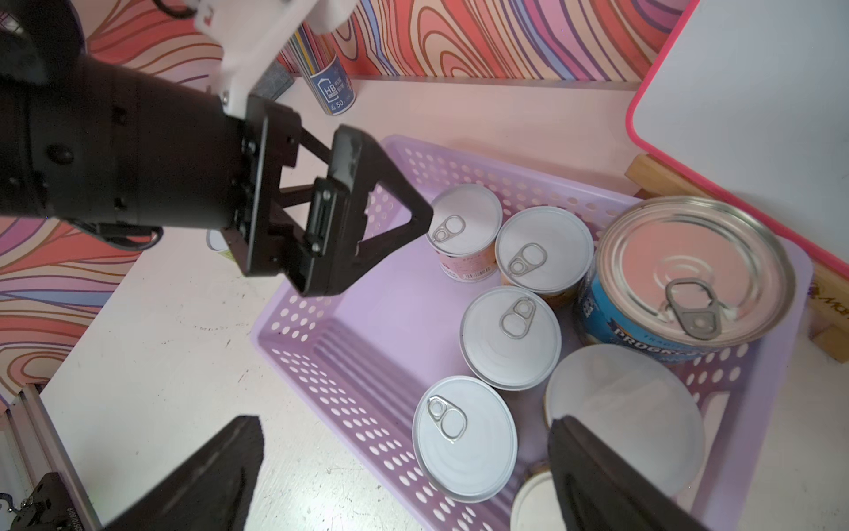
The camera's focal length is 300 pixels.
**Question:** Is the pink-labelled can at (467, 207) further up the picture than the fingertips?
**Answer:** yes

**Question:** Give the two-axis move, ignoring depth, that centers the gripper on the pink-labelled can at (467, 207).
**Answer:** right by 5.4 cm; up by 0.4 cm

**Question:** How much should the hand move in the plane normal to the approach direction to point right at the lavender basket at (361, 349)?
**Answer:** left by 5.8 cm; down by 14.4 cm

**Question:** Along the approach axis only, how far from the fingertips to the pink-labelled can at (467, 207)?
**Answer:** 22.4 cm

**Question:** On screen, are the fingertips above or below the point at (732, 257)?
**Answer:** below

